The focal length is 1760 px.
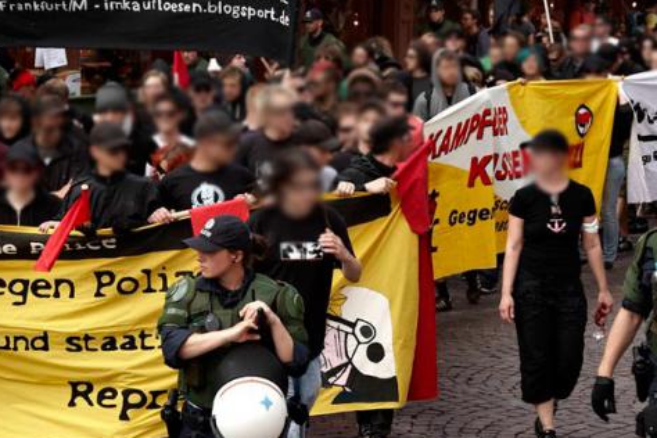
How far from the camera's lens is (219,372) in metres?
6.55

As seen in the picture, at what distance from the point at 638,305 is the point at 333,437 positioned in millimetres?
2734

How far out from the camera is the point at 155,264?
8.90m

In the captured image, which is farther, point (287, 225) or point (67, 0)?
point (67, 0)

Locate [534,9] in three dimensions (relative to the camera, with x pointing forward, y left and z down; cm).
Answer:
(1037, -121, -124)

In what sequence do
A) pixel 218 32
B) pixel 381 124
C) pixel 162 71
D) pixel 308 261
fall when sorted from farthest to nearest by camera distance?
pixel 308 261 → pixel 218 32 → pixel 162 71 → pixel 381 124

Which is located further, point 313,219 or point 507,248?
point 507,248

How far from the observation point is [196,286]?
6749mm

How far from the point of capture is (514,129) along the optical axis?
1114cm

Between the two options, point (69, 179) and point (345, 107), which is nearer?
point (345, 107)

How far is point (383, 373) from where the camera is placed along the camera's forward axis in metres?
9.36

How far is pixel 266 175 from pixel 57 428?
559 cm

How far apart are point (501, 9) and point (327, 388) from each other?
293 centimetres

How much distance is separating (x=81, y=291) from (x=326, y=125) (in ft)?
18.0

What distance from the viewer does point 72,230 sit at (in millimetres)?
8519

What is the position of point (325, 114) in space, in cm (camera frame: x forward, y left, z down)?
(362, 1, -22)

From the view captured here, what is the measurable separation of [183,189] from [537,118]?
11.5 feet

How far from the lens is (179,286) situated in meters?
6.78

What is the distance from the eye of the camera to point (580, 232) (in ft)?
30.2

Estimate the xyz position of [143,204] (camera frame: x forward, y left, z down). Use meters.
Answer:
(7.73, 0.82, -0.06)

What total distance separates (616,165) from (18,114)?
11.0 metres

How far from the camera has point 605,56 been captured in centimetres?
467

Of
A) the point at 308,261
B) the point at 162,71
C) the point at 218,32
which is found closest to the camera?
the point at 162,71
